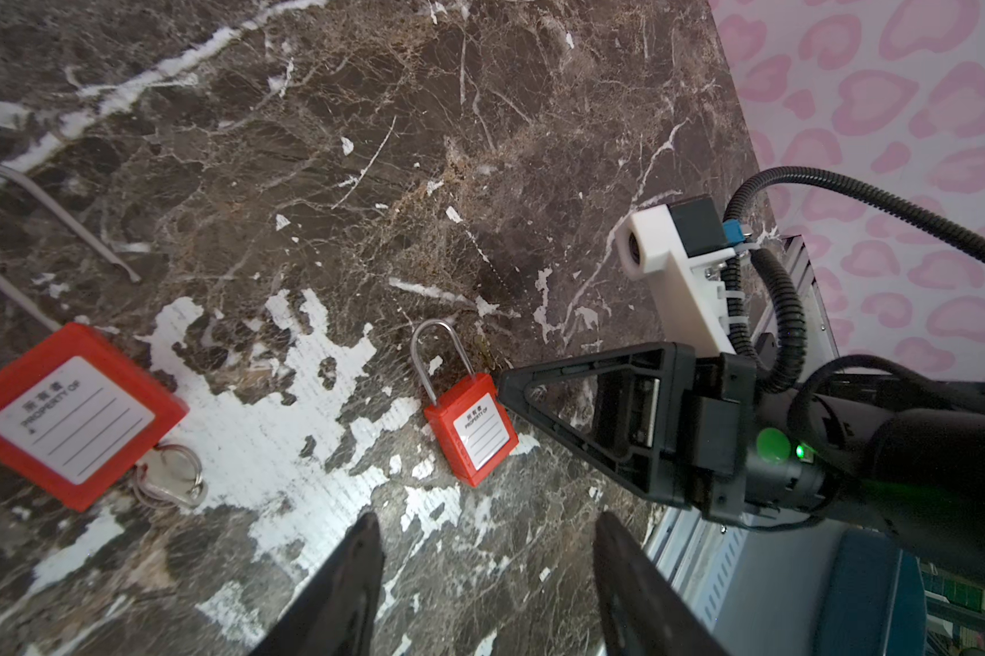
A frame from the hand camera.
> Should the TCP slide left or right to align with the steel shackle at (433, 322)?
Left.
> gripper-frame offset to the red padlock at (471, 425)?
0.005 m left; 0.057 m down; 0.101 m forward.
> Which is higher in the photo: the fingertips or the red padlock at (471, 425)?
The red padlock at (471, 425).
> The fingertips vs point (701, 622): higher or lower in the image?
Higher.
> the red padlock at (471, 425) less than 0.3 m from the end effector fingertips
Yes.
